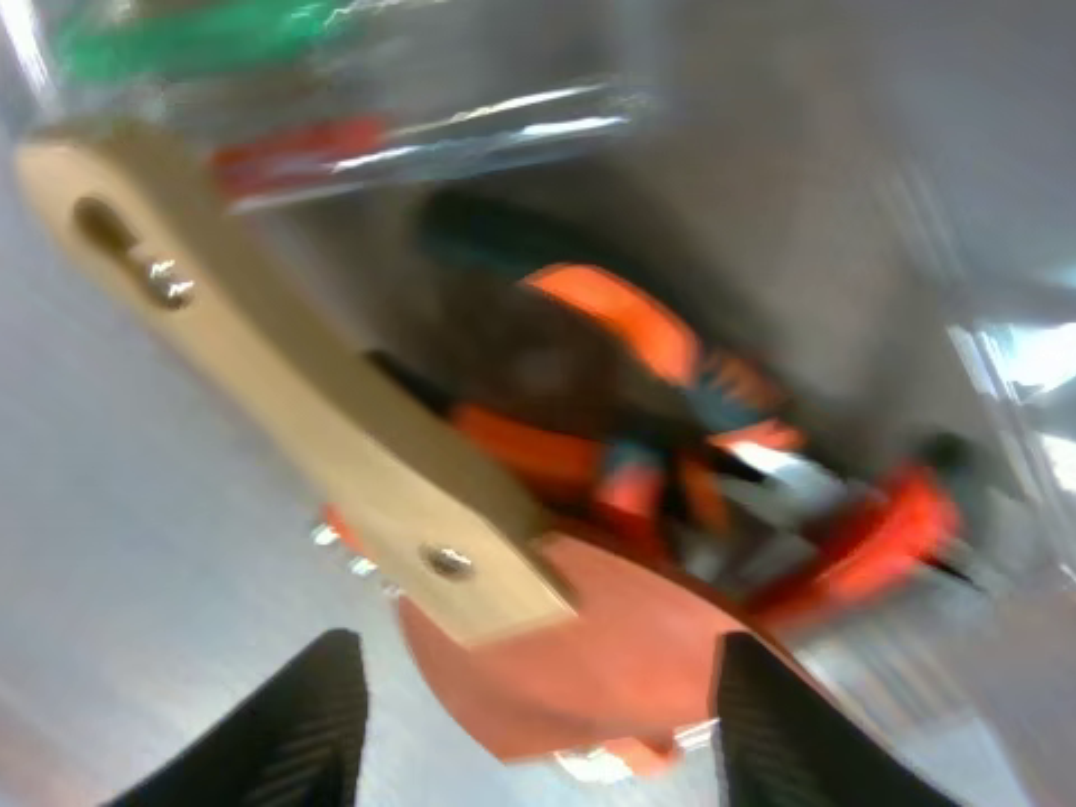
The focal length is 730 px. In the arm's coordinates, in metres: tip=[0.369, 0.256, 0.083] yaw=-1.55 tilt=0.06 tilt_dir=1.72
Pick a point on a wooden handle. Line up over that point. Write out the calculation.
Wooden handle: at (444, 518)
Going straight down, the gripper lands at: (559, 392)
Offset right in the image ~ -0.020 m
Offset up in the image ~ -0.006 m
Image right, in the arm's axes = (cos(yaw), sin(yaw)) = (cos(-1.55), sin(-1.55)) = (0.021, -1.000)
Image up, in the arm's axes = (-sin(yaw), cos(yaw)) = (1.000, 0.021)
Move = offset right * image right + offset up * image up = -0.020 * (0.021, -1.000) + (-0.006) * (1.000, 0.021) = (-0.006, 0.020) m
Goal = tip + move = (0.369, 0.256) + (-0.006, 0.020) = (0.363, 0.276) m
Distance to move = sqrt((-0.006)**2 + 0.020**2) = 0.021 m
Lined up before the move (within 0.02 m)? 0.021 >= 0.02, so no
